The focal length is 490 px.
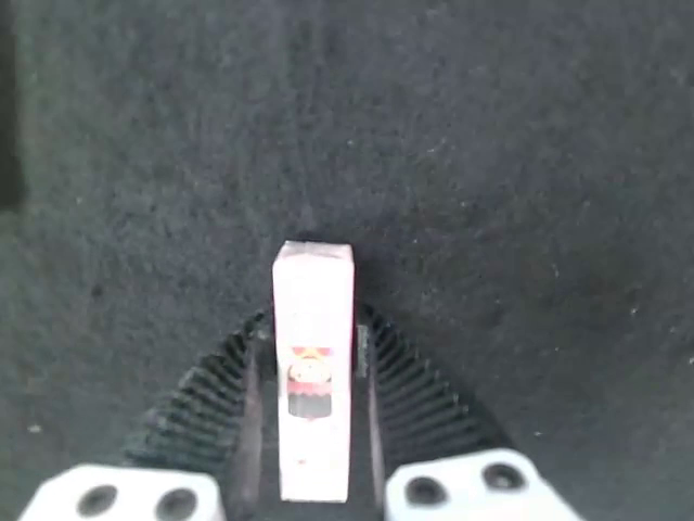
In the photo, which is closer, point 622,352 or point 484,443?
point 484,443

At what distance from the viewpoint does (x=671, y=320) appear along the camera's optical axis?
136 millimetres

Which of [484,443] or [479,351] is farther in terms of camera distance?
[479,351]

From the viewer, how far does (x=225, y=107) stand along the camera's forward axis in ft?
0.364

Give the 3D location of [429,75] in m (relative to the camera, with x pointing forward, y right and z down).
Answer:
(0.109, 0.017, -0.041)

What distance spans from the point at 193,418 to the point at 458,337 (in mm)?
75

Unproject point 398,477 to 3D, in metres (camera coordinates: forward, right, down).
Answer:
(0.080, 0.007, 0.035)

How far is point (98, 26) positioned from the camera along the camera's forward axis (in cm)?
10.4

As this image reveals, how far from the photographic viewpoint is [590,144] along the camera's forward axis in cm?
11.7

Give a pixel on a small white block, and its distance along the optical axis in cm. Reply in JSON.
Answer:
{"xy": [312, 369], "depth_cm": 11.8}

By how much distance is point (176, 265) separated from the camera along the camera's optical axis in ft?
0.414

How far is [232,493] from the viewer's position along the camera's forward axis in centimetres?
8.3

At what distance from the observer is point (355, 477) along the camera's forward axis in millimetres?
165

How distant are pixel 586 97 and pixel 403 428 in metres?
0.084

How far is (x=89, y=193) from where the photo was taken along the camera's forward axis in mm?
118

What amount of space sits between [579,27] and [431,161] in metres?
0.042
